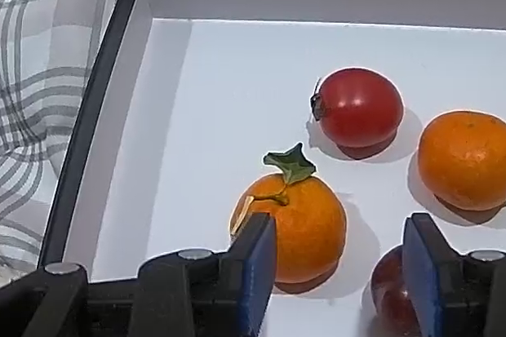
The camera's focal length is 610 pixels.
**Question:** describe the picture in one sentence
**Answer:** A gripper with two dark fingers is over a white tray holding two orange citrus fruits, a red tomato and a dark reddish round item, with a checked cloth at the left.

**Question:** For my lab report, what is the width of the tomato at [361, 108]? Reply in plain English.
**Answer:** Something like 39 mm.

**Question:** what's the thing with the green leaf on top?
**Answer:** It's an orange citrus fruit, like a mandarin, with its stem and leaf still attached.

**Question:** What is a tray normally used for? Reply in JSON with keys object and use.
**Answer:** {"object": "tray", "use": "holding and carrying items"}

**Question:** Find the distance between the leafed orange at [299, 227] and the camera. Reply in plain English.
**Answer:** Roughly 202 mm.

**Question:** Find which of the tomato at [361, 108] and the black-rimmed white tray at [139, 75] lies farther from the camera. Reply in plain English.
**Answer:** The black-rimmed white tray.

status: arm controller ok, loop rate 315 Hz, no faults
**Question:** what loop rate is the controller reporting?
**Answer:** 315 Hz

